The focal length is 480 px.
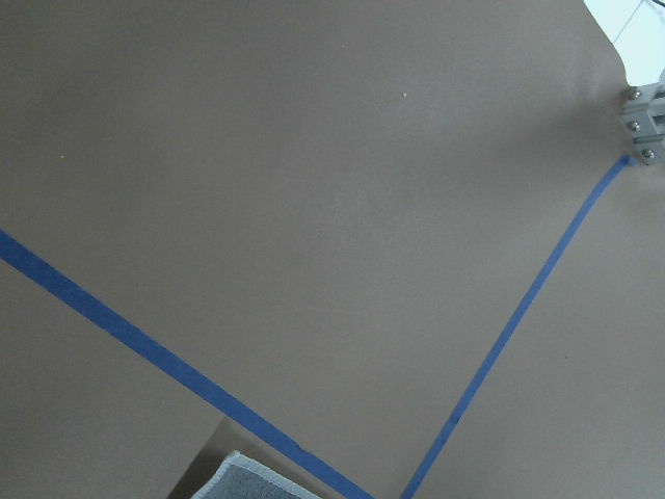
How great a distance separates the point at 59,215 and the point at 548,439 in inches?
15.80

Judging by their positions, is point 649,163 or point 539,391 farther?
point 649,163

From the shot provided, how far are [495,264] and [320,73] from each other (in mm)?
191

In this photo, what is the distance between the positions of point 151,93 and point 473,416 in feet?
1.024

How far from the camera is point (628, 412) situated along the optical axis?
18.02 inches

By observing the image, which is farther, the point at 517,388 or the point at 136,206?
the point at 517,388

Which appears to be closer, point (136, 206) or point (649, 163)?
point (136, 206)

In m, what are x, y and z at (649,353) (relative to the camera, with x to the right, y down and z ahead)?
(0.308, 0.099, 0.465)

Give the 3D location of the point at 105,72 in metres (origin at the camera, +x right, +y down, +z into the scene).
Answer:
(-0.112, -0.089, 0.238)

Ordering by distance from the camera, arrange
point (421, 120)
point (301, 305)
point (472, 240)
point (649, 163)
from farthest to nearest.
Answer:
point (649, 163) → point (472, 240) → point (421, 120) → point (301, 305)

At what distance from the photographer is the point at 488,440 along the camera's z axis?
377 mm

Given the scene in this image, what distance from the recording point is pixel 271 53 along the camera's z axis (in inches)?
10.82

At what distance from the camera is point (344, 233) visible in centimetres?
30.6

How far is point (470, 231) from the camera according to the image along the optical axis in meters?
0.352

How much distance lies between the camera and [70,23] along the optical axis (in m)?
0.229

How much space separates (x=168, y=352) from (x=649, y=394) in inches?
18.10

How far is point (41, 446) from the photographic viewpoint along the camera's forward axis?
23.7 cm

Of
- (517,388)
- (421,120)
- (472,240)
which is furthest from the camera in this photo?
(517,388)

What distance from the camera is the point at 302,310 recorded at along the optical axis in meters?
0.297

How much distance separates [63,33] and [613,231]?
1.423 ft

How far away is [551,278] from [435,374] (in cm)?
13.3

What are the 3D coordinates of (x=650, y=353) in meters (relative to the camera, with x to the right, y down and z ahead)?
(0.309, 0.099, 0.466)

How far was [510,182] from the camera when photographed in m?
0.366
